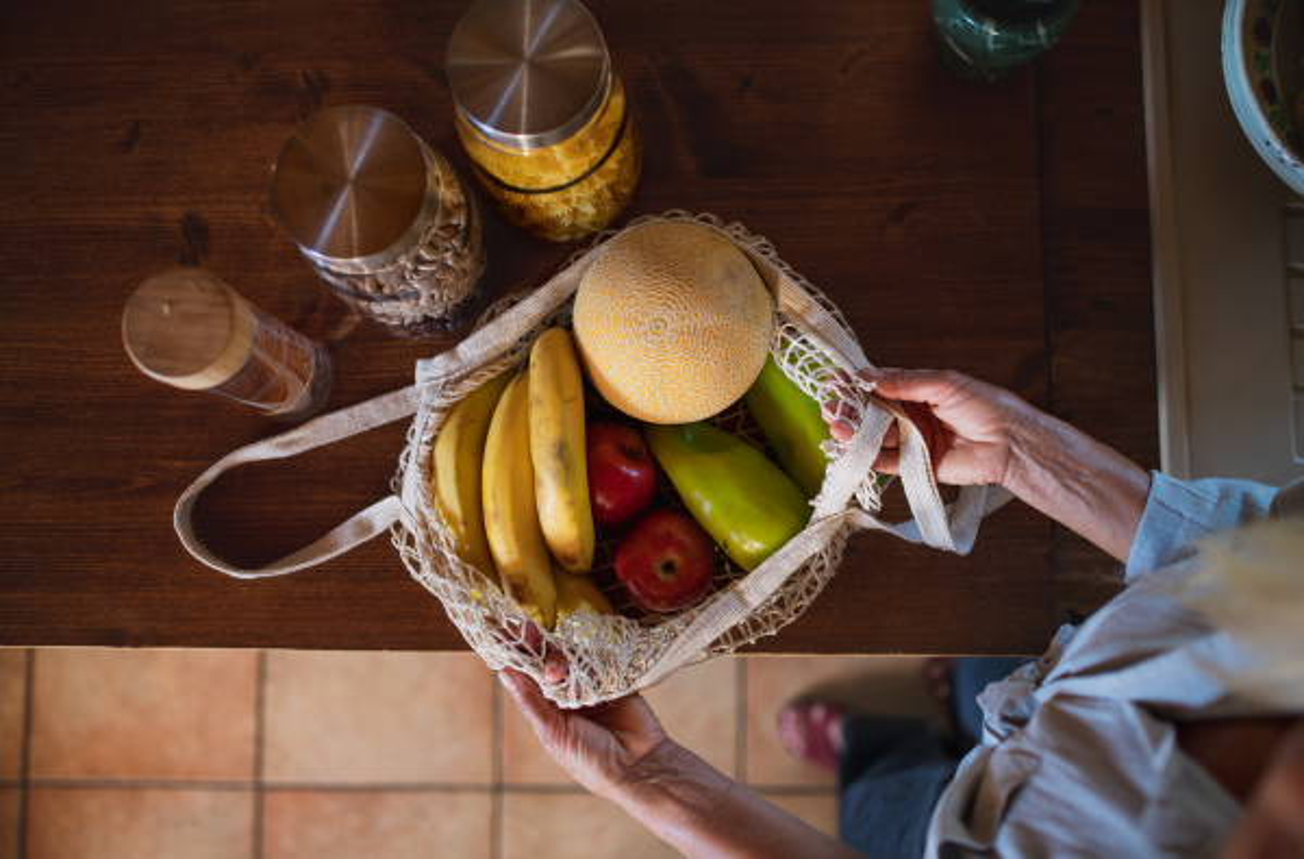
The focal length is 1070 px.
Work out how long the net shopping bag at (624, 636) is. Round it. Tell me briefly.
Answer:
It measures roughly 23 inches.
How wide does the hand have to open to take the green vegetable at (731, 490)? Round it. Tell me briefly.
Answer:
Around 3 inches across.
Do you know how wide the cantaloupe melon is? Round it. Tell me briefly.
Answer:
The cantaloupe melon: about 5 inches.
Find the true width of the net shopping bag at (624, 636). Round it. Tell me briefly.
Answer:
I'd say 13 inches.
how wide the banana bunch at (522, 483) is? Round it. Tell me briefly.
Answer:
About 4 inches across.
